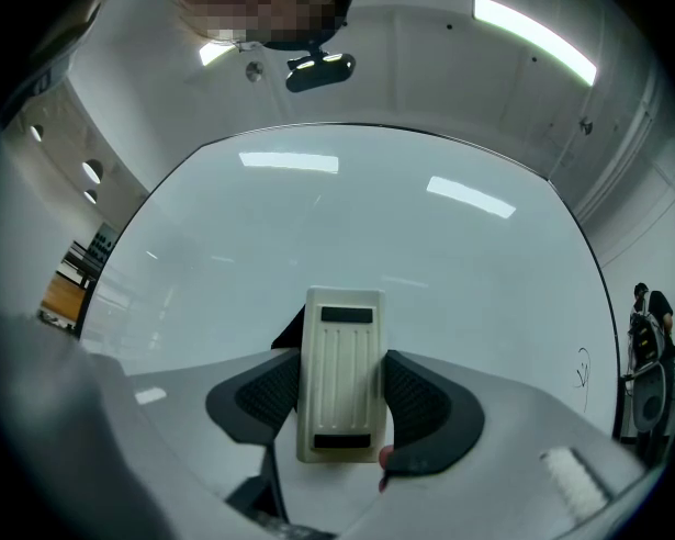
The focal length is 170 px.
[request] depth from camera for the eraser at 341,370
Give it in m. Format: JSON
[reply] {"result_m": 0.082}
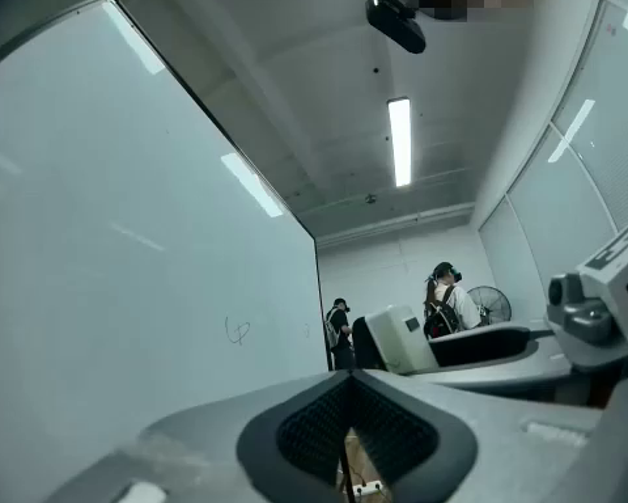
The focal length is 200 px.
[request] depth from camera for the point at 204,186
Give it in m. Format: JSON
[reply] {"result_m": 0.490}
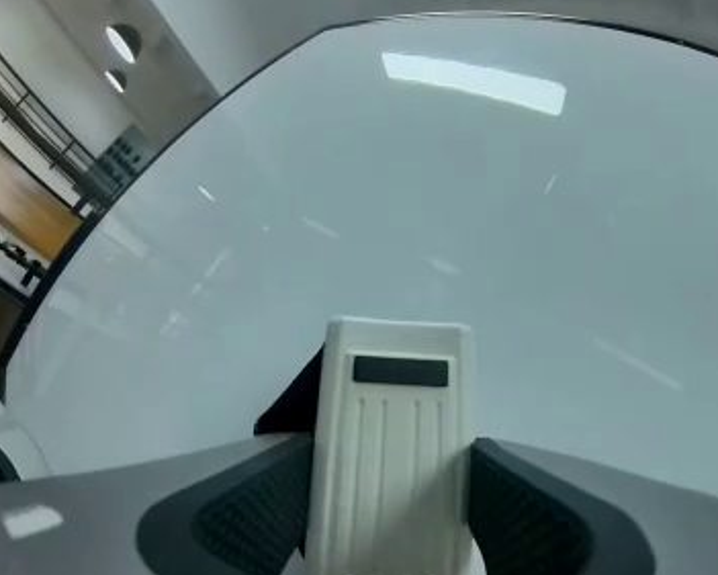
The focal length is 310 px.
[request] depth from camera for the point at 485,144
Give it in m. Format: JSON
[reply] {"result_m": 0.213}
